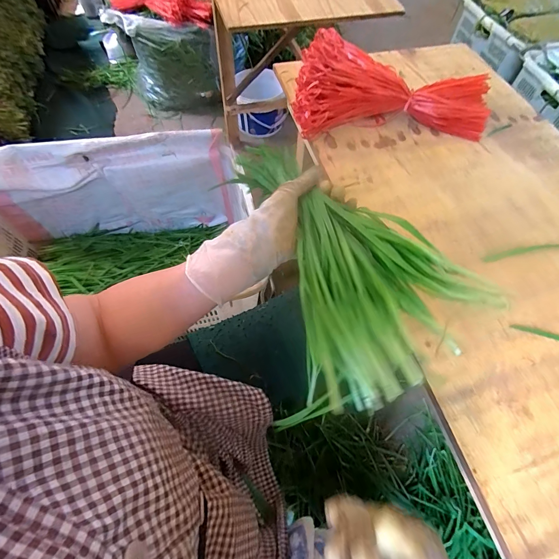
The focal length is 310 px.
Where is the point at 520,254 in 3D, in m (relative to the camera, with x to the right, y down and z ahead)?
(0.336, -0.035, 0.438)

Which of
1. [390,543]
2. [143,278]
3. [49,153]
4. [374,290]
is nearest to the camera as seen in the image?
[390,543]

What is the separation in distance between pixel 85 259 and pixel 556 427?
105.2 centimetres

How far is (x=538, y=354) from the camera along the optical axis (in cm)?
36.5

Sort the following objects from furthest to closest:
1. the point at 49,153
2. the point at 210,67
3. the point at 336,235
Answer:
the point at 210,67, the point at 49,153, the point at 336,235

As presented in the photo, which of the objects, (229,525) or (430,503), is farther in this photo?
(430,503)

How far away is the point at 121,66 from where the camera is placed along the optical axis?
1655mm

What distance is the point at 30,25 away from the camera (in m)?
1.562

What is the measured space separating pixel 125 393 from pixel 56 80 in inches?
78.98

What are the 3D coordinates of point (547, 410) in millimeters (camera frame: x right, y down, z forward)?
(285, 140, 335)

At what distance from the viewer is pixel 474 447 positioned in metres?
0.318

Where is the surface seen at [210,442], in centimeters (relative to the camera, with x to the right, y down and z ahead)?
(-10.1, 23.9, 46.0)

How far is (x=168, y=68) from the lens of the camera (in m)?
1.353

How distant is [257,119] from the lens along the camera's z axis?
132.2 cm

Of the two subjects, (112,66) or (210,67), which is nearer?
(210,67)

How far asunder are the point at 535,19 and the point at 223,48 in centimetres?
137.5

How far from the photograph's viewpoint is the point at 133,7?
1.276m

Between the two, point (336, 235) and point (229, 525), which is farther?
point (229, 525)

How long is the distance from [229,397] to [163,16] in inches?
57.15

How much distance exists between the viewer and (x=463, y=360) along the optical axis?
14.28 inches

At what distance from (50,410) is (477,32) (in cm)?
198.3

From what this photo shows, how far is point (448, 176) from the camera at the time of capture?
0.501 meters

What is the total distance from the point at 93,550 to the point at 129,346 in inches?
7.71
